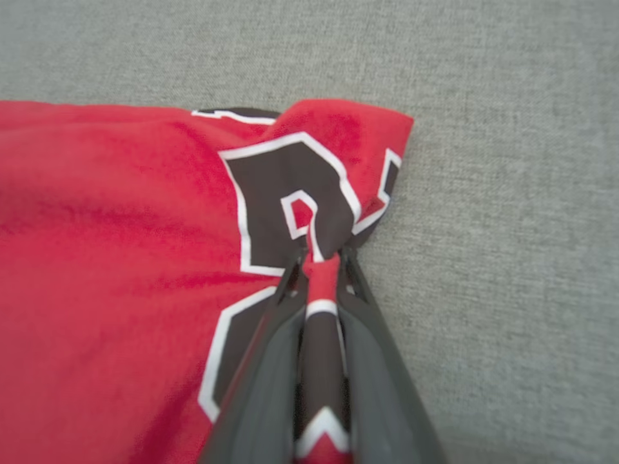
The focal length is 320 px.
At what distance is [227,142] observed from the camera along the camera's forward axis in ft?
0.340

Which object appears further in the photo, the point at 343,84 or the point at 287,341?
the point at 343,84

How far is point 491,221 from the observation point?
0.093 meters

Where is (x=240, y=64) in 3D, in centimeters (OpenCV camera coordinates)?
(-2.8, -7.0, 13.0)

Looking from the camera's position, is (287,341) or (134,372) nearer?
(287,341)

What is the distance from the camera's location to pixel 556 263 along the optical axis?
0.087 metres

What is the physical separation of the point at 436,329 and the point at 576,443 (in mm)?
42

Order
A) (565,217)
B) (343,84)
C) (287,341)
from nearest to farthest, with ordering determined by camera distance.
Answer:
1. (287,341)
2. (565,217)
3. (343,84)

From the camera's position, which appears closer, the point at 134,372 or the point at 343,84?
the point at 134,372

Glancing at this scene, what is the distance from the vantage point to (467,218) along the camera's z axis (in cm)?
9.5

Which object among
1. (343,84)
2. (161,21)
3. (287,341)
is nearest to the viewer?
(287,341)

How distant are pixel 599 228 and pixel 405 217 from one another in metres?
0.054

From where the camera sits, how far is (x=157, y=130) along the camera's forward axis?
11.0 cm

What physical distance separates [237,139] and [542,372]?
4.32 inches

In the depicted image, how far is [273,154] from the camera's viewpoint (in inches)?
3.82

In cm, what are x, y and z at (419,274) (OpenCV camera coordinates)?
(3.2, 1.2, 9.3)

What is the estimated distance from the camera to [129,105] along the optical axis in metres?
0.135

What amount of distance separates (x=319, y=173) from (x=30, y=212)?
0.104 m

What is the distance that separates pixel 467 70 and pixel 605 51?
4.7 cm

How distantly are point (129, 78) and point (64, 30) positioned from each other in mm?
72

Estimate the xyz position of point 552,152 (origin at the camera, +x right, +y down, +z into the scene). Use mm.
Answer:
(75, -24, 96)

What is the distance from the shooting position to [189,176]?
0.106m

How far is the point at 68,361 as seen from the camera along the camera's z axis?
98mm
